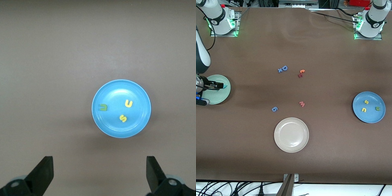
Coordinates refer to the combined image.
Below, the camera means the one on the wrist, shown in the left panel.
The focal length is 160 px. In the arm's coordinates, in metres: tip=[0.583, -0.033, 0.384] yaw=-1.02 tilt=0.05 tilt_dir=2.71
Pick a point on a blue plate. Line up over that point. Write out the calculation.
Blue plate: pixel (137, 91)
Spot straight below the gripper: (112, 104)
Offset right in the image ~ 0.089 m
Offset up in the image ~ 0.043 m
Image right, in the arm's axes = (cos(yaw), sin(yaw)) = (cos(-1.02), sin(-1.02)) = (0.523, -0.852)
Image up, in the arm's axes = (-sin(yaw), cos(yaw)) = (0.852, 0.523)
Move = offset right * image right + offset up * image up = 0.089 * (0.523, -0.852) + 0.043 * (0.852, 0.523) = (0.083, -0.053) m
New position = tip + move = (0.583, -0.033) + (0.083, -0.053) = (0.666, -0.086) m
Length of the move = sqrt(0.083**2 + (-0.053)**2) = 0.098 m
Lined up before moving (within 0.02 m)? 0.098 >= 0.02, so no
